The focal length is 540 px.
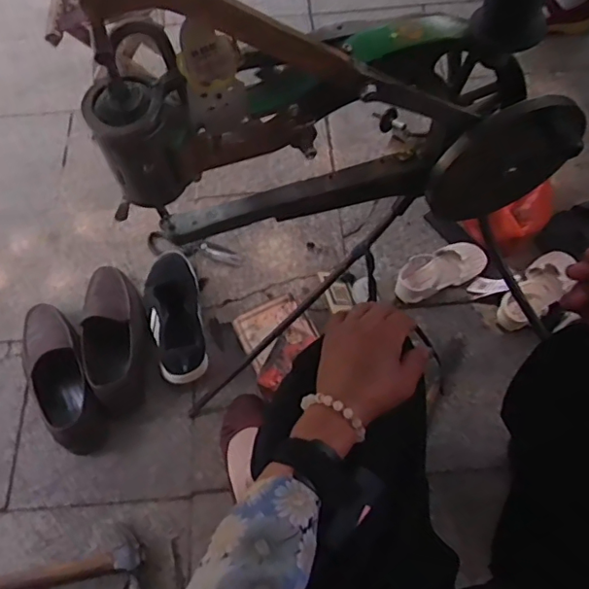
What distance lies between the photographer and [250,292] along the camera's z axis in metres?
1.005

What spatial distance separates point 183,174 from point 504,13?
275 millimetres

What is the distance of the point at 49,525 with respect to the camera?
2.763ft

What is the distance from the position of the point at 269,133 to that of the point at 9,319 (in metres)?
0.777

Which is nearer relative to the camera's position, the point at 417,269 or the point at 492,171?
the point at 492,171

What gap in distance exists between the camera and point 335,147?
3.731ft

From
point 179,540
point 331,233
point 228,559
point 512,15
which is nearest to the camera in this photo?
point 228,559

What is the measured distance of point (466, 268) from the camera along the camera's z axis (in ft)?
3.077

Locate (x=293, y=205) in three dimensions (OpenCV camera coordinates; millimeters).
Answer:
(-2, -92, 561)

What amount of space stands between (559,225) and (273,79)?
665mm

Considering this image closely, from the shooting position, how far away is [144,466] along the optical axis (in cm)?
88.8

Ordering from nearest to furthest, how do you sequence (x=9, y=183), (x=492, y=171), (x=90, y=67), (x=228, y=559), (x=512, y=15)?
(x=228, y=559), (x=512, y=15), (x=492, y=171), (x=9, y=183), (x=90, y=67)

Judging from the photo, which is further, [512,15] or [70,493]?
[70,493]

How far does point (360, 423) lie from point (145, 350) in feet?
1.881

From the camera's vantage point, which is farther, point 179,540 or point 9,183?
point 9,183

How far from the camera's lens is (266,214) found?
0.565 metres

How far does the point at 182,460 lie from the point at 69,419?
0.194 metres

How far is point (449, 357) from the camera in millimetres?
901

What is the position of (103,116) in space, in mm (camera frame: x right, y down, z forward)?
(-138, -128, 391)

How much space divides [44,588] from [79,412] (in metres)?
0.254

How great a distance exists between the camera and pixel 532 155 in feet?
1.675

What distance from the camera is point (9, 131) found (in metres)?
1.221

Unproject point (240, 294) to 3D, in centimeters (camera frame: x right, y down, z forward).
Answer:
(-10.0, -0.1, 100.8)
